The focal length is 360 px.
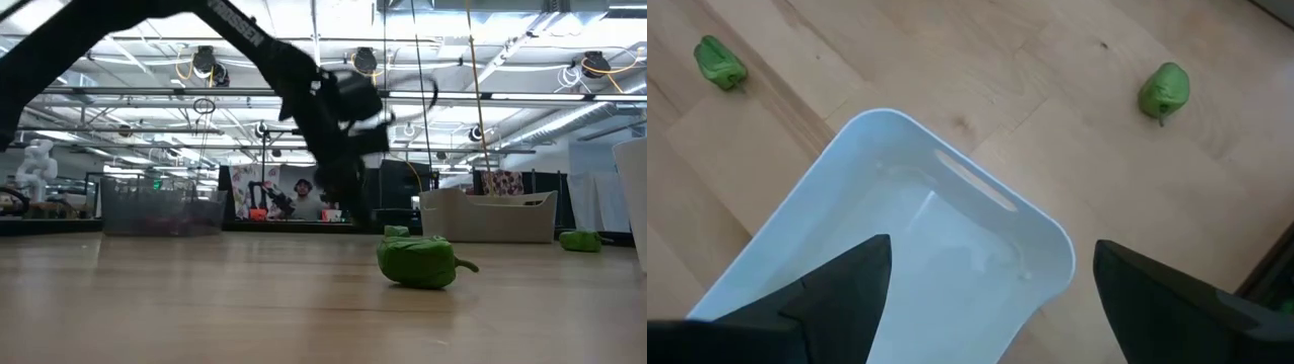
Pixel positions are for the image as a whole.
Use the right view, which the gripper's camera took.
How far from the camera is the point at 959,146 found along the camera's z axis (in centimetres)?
26.8

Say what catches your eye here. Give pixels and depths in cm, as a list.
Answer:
- white basket [939, 253]: 25.0 cm

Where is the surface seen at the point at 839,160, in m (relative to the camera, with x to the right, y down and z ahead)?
(-0.073, -0.012, 0.194)

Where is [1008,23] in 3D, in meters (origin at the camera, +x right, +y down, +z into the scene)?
(0.030, -0.128, 0.290)

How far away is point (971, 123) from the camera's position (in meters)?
0.272

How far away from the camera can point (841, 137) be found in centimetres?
18.3

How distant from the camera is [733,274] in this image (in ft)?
0.572

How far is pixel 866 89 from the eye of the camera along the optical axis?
0.275 m

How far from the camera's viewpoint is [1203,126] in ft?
0.911

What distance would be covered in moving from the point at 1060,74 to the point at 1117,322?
0.744 ft

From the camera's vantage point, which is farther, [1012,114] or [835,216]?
[1012,114]

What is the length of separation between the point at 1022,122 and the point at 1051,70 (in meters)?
0.050

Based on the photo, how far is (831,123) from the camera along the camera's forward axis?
268 millimetres

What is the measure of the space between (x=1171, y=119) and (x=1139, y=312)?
0.239 meters

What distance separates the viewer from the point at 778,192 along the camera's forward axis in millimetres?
257

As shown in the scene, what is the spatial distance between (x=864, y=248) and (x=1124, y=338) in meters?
0.071

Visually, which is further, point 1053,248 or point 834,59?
point 834,59

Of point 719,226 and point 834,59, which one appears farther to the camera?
point 834,59
